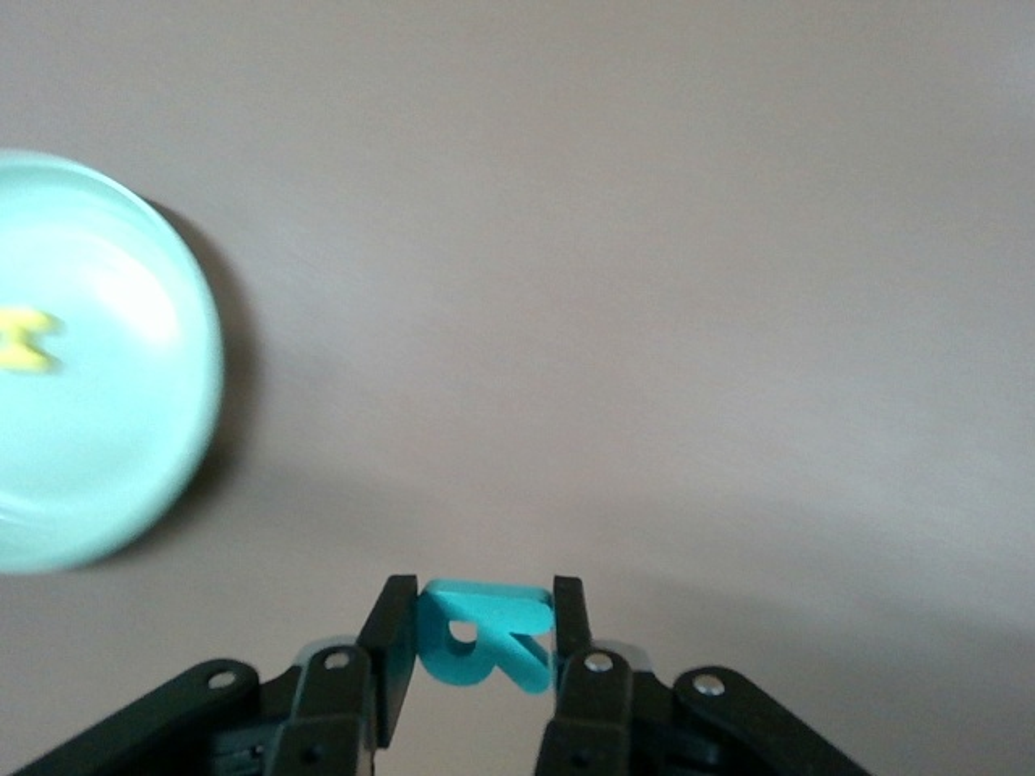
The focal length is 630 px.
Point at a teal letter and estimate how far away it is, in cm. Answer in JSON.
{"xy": [484, 637], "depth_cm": 14.3}
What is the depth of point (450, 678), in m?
0.147
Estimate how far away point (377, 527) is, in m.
0.316
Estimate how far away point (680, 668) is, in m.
0.311
